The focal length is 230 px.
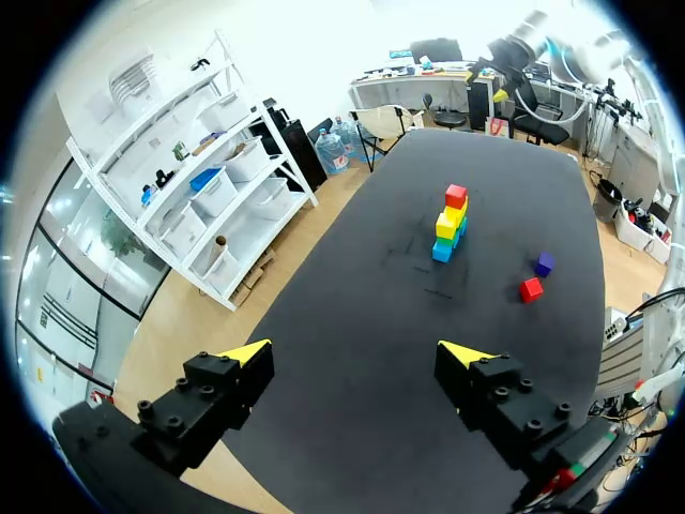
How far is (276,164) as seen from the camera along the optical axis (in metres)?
1.472

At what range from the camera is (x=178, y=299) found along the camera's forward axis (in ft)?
6.041

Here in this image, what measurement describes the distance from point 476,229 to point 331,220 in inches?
56.11

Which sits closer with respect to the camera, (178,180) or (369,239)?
(369,239)

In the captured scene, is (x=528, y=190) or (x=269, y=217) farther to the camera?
(x=269, y=217)

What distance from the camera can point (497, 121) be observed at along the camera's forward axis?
155.8cm

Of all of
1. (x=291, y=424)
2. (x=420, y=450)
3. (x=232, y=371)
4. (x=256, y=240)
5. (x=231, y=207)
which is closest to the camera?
(x=232, y=371)

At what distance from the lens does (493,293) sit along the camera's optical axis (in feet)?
1.109

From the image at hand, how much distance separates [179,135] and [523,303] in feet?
6.756

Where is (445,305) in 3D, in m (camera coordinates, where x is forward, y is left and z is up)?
(0.360, -0.160, -0.075)

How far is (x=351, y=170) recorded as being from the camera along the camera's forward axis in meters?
2.108

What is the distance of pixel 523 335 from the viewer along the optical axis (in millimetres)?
277

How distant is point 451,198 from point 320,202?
1.688 metres

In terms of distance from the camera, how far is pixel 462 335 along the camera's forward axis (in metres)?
0.320

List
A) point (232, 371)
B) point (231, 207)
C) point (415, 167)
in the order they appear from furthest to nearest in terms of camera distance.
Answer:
point (231, 207) → point (415, 167) → point (232, 371)

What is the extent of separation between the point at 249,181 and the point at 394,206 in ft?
4.068

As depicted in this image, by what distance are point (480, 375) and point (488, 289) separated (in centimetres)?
34.3

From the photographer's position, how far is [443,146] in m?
0.654

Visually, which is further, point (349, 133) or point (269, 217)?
point (349, 133)

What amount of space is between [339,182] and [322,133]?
53.0cm

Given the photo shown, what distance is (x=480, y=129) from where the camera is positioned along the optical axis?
182.4 cm

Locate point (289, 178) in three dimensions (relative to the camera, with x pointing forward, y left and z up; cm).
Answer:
(181.6, 55.2, 72.7)

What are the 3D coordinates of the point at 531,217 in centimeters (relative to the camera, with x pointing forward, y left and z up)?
(39.0, -40.9, 10.1)
